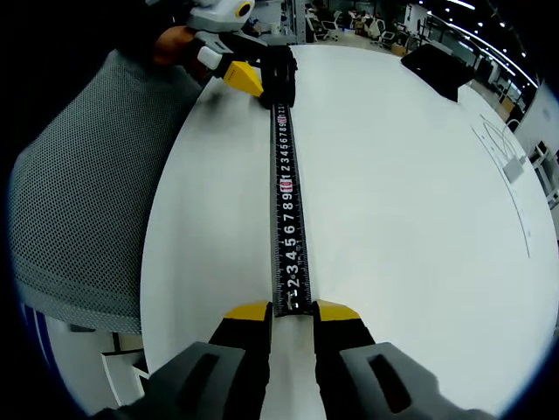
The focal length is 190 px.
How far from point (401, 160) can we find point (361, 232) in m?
0.108

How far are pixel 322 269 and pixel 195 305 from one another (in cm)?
11.1

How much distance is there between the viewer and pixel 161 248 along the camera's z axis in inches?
6.04

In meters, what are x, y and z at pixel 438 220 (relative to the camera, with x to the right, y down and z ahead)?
(0.158, 0.005, 0.145)

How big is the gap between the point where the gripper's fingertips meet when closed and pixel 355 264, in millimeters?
56

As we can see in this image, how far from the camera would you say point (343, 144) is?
191 mm

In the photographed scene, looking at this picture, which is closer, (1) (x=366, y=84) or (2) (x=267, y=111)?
(2) (x=267, y=111)

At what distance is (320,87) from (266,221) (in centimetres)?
25.1

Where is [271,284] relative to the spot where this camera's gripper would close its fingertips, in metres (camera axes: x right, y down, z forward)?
(-0.016, -0.008, 0.010)

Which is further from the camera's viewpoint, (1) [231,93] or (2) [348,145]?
(1) [231,93]

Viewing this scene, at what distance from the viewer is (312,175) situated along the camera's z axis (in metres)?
0.175

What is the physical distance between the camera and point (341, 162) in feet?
0.591

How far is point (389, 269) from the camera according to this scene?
0.132 metres

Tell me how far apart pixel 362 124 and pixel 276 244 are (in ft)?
0.621

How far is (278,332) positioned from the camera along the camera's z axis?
11.9cm

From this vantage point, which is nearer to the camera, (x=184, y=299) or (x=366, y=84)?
(x=184, y=299)

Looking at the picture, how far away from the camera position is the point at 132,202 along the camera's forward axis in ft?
0.547

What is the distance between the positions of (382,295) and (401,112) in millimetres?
269

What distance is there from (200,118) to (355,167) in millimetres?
238

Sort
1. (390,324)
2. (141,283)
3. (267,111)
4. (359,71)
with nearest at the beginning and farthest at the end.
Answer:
(390,324) < (141,283) < (267,111) < (359,71)

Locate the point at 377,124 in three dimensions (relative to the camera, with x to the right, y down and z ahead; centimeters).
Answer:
(12.1, -12.1, 20.6)

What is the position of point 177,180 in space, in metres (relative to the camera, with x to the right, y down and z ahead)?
(-0.128, -0.040, 0.188)

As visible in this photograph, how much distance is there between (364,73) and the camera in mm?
289

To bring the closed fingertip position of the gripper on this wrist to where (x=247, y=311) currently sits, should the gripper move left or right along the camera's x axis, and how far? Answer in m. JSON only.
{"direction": "left", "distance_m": 0.025}

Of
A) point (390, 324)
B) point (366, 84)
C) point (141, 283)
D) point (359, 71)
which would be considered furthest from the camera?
point (359, 71)

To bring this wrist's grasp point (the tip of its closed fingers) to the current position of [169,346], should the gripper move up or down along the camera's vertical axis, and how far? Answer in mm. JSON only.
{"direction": "down", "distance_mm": 60}

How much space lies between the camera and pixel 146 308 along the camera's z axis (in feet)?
0.419
